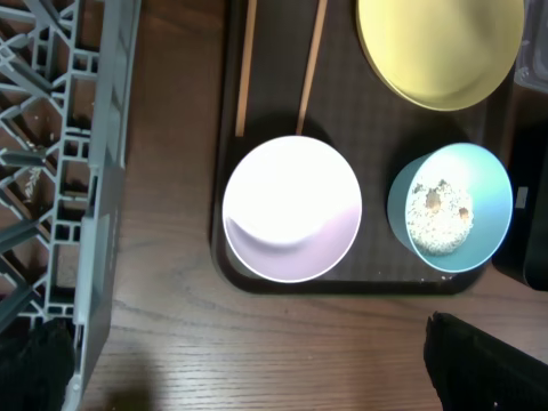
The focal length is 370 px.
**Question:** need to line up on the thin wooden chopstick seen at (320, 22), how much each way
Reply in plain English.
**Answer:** 2.8 in to the right and 2.9 in up to line up with the thin wooden chopstick seen at (320, 22).

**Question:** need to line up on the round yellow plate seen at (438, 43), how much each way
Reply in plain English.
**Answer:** 7.8 in to the right and 2.2 in up to line up with the round yellow plate seen at (438, 43).

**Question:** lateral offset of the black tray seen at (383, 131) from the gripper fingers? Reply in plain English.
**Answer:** About 5.4 in to the right, I think.

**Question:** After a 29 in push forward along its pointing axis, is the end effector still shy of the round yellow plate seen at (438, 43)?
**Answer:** no

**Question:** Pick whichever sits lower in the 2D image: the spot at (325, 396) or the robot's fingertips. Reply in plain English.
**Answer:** In the 2D image, the spot at (325, 396) appears lower than the robot's fingertips.

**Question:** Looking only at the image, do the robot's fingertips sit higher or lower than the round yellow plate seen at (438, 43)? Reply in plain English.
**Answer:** In the image, the robot's fingertips appear lower than the round yellow plate seen at (438, 43).

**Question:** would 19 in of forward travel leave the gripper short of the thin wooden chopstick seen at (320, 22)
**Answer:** no

